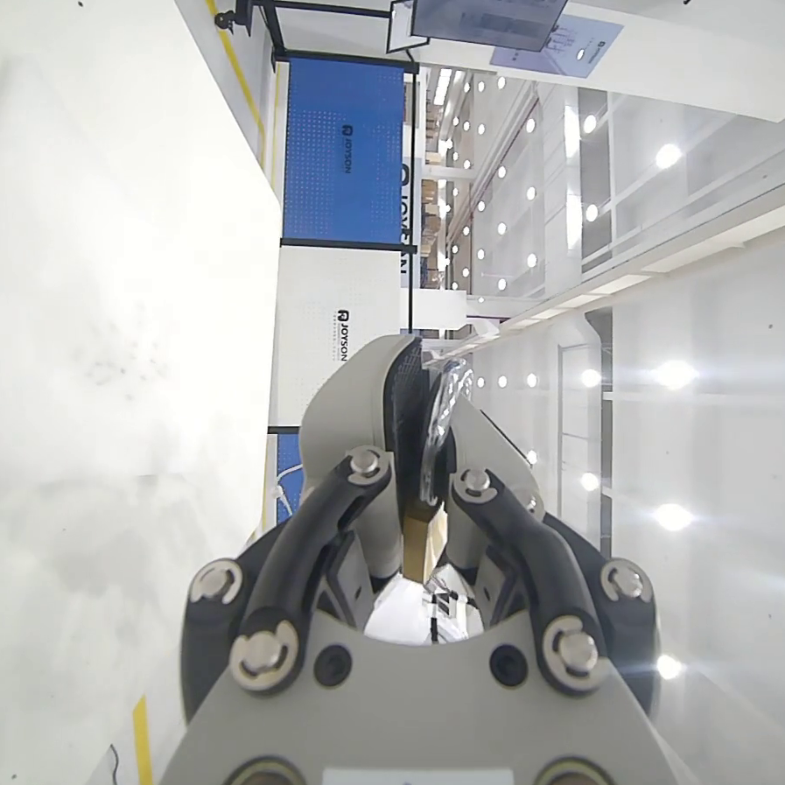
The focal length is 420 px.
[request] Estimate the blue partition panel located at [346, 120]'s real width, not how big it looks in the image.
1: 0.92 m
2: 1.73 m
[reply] 1: 0.92 m
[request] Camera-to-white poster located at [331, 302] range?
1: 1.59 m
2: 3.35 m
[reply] 2: 3.35 m
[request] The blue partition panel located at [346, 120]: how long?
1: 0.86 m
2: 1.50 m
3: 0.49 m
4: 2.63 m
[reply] 2: 1.50 m
